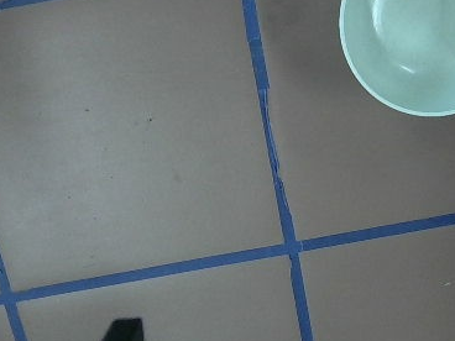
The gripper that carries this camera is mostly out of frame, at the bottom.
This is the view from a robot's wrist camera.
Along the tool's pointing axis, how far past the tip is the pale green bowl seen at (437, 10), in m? approx. 0.297 meters
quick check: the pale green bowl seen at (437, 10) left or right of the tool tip right
